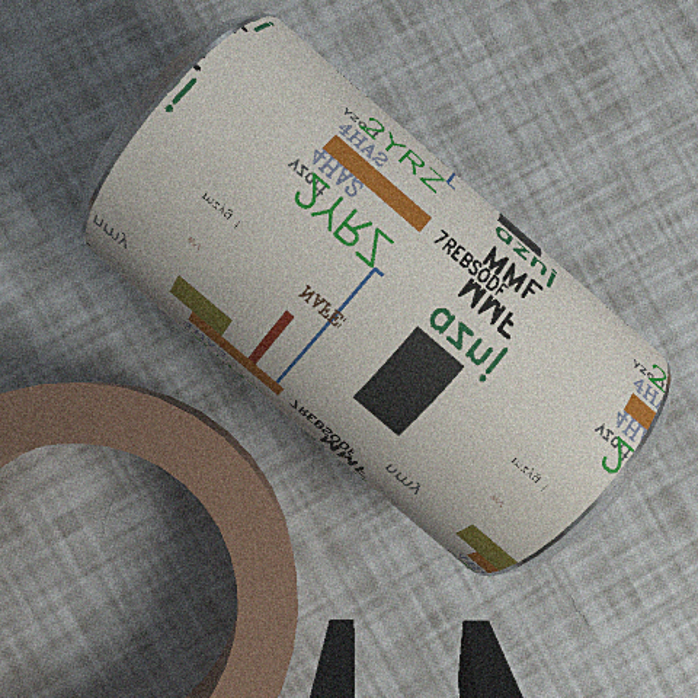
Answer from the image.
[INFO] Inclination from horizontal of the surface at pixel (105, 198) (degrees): 46
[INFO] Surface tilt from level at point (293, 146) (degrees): 14
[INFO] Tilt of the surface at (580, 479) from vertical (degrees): 82
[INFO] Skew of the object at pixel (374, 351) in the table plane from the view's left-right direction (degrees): 40
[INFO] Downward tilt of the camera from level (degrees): 84
